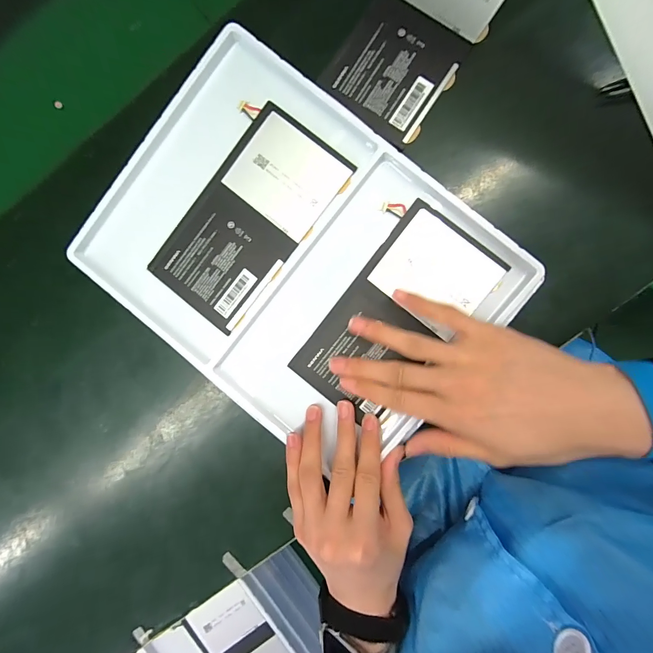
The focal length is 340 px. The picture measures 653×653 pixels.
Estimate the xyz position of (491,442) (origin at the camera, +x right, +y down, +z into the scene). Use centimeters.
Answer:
(11.0, 7.7, 22.7)

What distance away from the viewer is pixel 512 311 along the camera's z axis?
263 mm

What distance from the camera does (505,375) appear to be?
22.7 cm

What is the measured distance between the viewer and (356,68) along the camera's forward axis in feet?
0.91

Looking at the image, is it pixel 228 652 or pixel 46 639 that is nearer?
pixel 46 639

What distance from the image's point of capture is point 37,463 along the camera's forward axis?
12.46 inches

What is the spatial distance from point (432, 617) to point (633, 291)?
0.28m

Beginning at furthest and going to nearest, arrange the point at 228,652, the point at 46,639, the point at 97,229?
the point at 228,652 > the point at 46,639 > the point at 97,229

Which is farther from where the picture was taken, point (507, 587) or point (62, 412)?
point (62, 412)

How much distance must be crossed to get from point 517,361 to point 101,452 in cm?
35.1

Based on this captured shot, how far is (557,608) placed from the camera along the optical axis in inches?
7.32

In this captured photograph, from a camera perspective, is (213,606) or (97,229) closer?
(97,229)

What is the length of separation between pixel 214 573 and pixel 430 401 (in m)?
0.24

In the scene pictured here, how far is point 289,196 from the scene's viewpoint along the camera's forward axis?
0.914ft

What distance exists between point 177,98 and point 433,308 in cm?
26.6

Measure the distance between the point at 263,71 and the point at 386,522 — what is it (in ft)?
1.21

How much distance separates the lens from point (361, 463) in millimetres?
266

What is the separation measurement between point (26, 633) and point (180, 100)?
1.664 ft

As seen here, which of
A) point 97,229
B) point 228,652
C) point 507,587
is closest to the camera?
point 507,587

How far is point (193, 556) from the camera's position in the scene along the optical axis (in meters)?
0.30

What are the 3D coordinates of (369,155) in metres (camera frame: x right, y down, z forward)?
(0.034, -0.134, 0.268)

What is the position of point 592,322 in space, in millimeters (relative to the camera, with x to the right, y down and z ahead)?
(211, -3, 272)

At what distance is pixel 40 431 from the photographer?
1.034 feet
